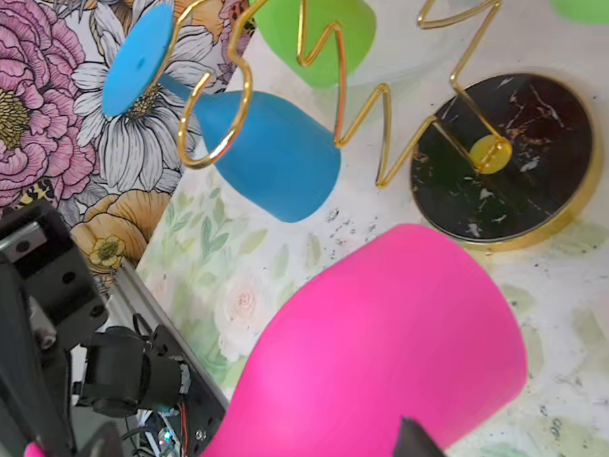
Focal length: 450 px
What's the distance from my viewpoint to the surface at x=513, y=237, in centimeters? 38.4 centimeters from the camera.
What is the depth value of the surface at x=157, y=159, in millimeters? I'd estimate 817 millimeters.
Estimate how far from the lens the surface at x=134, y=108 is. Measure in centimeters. It's 75.6 centimeters away.
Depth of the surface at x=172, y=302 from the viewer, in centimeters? Around 69.3 centimeters.
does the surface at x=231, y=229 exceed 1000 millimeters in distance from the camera No
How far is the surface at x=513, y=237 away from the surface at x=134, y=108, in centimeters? Estimated: 63.1 centimeters.
